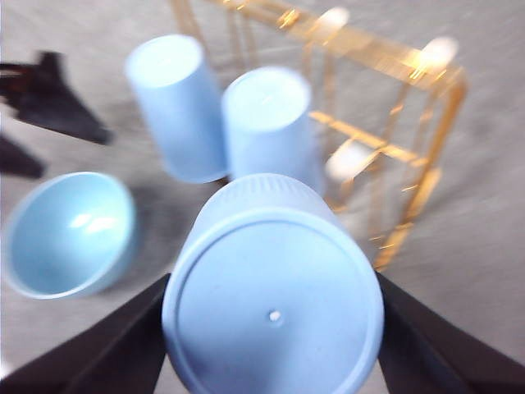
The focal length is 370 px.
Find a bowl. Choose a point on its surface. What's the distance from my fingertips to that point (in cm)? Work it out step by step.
Where the fingertips would meet: pixel (271, 284), depth ≈ 12.3 cm
Bowl: pixel (70, 244), depth ≈ 37.3 cm
Forward = object depth − fingertip depth = 37.3 − 12.3 = 25.0 cm
Right of the fingertips ≈ -20.0 cm
Down from the fingertips ≈ 1.9 cm
Distance = √(forward² + right² + down²) = √(25.0² + (-20.0)² + 1.9²) = 32.1 cm
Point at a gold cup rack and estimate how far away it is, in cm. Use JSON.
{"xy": [404, 63], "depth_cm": 20.5}
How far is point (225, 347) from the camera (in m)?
0.093
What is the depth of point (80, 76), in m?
0.514
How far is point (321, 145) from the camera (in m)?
0.396
